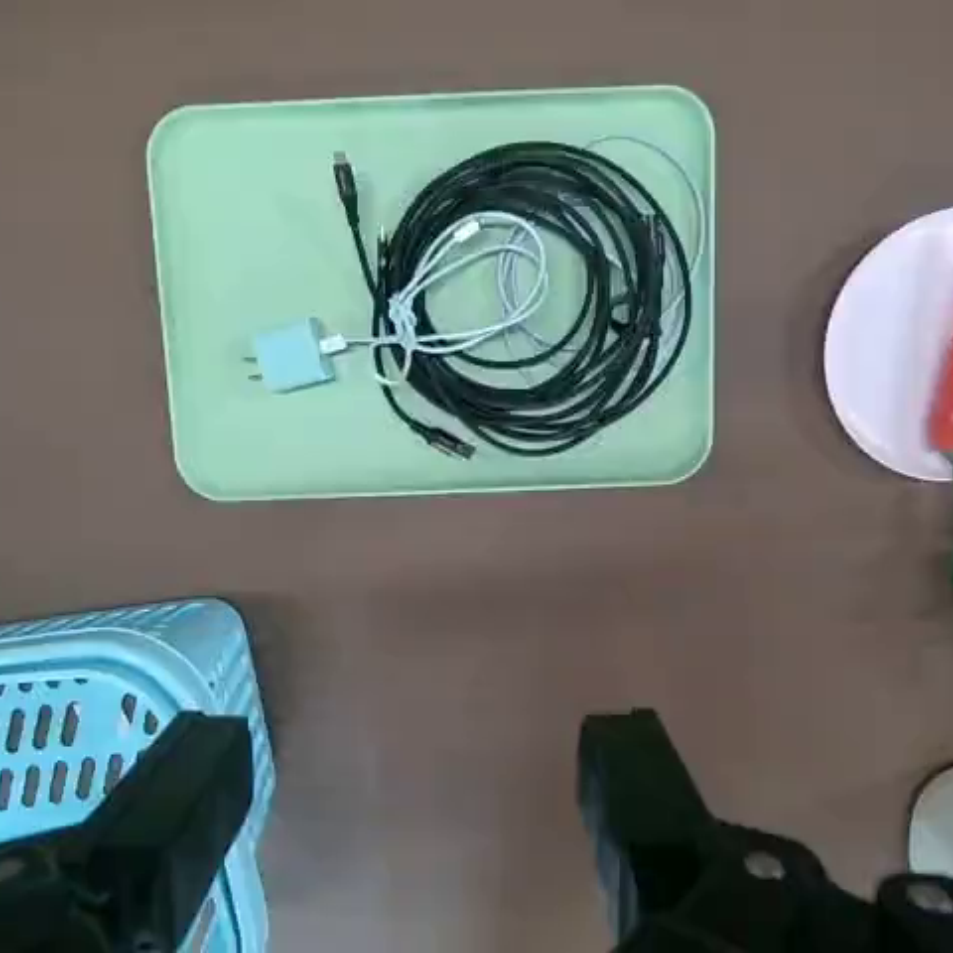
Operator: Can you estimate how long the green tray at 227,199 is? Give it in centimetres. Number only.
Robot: 38.3
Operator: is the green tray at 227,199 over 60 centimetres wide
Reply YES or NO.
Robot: NO
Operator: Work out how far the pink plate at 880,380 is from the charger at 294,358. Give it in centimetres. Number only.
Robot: 40.7
